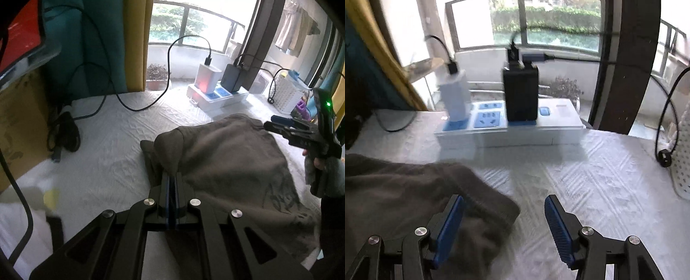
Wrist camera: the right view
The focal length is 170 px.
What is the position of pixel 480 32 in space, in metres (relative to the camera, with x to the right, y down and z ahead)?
(-0.363, -1.150, 1.496)

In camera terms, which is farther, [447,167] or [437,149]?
[437,149]

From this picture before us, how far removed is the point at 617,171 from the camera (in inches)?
6.75

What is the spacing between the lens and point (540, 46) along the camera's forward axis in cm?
143.7

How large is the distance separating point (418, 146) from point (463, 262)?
0.176m

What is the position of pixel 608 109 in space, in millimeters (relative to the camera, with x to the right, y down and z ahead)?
(148, -52, 242)

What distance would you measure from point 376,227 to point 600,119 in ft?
1.119

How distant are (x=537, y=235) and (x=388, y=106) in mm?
384

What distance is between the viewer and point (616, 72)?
0.198 metres

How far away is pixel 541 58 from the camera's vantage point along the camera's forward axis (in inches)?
6.08

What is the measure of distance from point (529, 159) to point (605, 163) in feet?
0.308

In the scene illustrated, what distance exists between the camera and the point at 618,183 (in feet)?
0.522

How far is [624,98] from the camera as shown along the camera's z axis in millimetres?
218

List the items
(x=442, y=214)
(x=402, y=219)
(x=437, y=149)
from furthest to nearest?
1. (x=437, y=149)
2. (x=402, y=219)
3. (x=442, y=214)

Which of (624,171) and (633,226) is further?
(624,171)

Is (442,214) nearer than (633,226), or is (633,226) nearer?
(442,214)

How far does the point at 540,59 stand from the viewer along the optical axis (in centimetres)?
15.5

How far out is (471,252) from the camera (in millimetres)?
108

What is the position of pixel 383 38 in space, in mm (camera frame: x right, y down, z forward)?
(-229, -190, 185)

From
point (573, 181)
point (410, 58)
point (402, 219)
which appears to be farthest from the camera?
point (410, 58)

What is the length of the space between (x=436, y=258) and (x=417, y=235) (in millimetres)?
16

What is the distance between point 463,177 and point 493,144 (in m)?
0.063

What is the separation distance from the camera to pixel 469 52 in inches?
61.16
